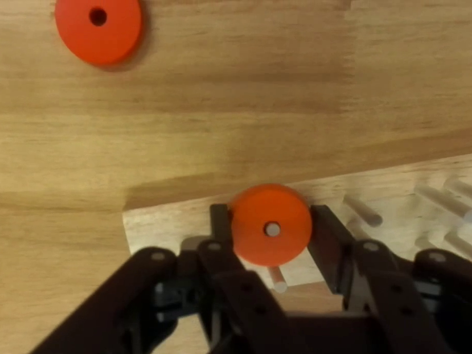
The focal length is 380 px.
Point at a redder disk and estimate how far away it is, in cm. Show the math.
Location: (101, 42)
Edge pixels: (58, 34), (144, 34)
Apparent span = 144 - 58 = 86 px
True span ≈ 3.5 cm
Depth = focal length * true span / apparent span = 380 * 3.5 / 86 = 15.5 cm
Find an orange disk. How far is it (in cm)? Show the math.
Location: (268, 248)
Edge pixels: (269, 184), (274, 265)
Apparent span = sqrt((274 - 269)^2 + (265 - 184)^2) = 81 px
True span ≈ 3.4 cm
Depth = focal length * true span / apparent span = 380 * 3.4 / 81 = 16.0 cm
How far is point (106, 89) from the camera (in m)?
0.171
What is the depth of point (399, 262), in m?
0.126
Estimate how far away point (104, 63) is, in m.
0.160
